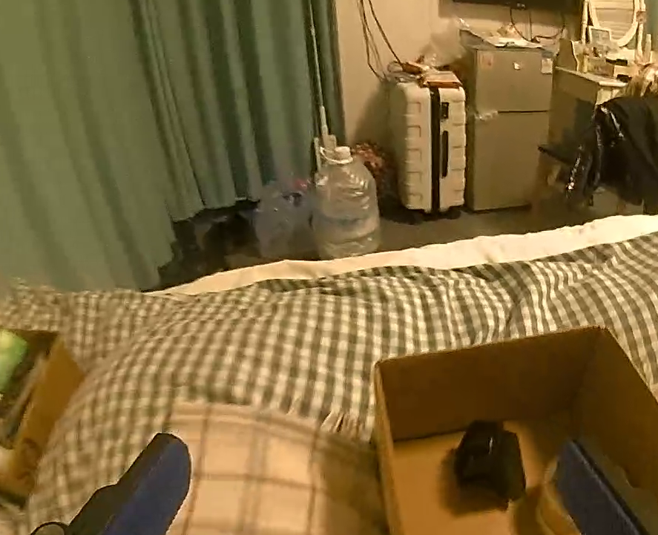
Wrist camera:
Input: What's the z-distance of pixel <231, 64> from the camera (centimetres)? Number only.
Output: 204
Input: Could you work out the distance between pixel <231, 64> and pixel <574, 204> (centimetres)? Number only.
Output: 165
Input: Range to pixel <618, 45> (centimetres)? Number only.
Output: 191
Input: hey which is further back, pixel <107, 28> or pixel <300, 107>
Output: pixel <300, 107>
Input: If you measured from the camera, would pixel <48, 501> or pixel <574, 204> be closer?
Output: pixel <48, 501>
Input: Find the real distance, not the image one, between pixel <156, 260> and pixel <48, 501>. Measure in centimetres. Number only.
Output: 161
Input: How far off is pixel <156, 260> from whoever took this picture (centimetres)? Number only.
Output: 188
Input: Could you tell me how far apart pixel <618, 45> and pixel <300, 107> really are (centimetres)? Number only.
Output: 176
